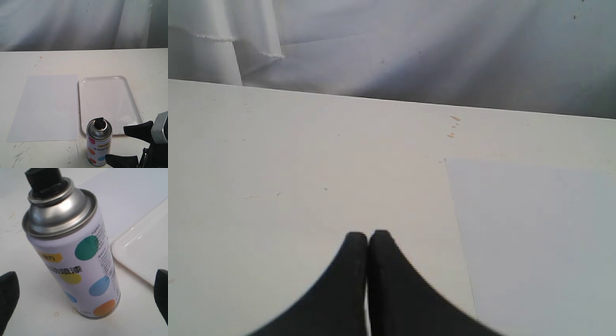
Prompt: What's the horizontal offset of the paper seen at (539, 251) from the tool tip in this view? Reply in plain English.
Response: Laterally, the paper seen at (539, 251) lies away from the gripper tips by 17.9 cm right.

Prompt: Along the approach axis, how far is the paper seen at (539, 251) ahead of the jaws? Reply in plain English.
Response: For the fingertips to be even with the paper seen at (539, 251), the arm must advance 24.8 cm.

